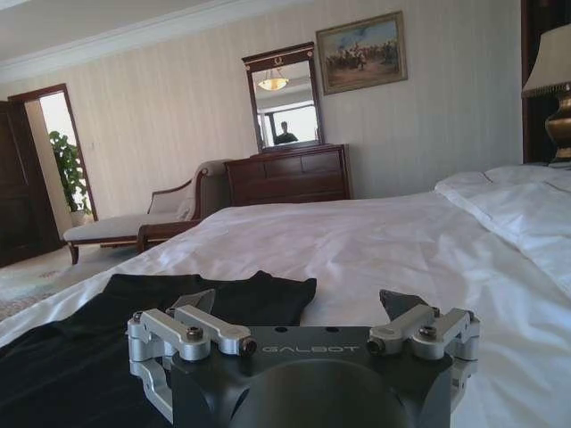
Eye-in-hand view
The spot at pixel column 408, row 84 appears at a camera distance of 10.8 ft.
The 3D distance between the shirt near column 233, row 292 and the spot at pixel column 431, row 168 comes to 10.4 ft.
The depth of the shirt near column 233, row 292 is 2.3 ft.
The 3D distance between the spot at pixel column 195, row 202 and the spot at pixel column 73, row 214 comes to 9.8 ft.
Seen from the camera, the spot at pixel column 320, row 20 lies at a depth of 11.1 ft.
